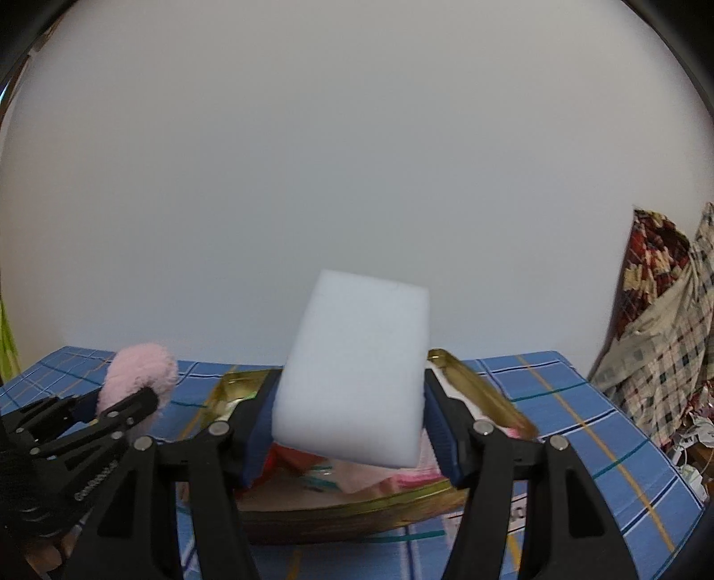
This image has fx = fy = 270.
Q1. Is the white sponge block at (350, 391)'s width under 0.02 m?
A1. No

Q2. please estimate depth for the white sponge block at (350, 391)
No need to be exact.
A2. About 10 cm

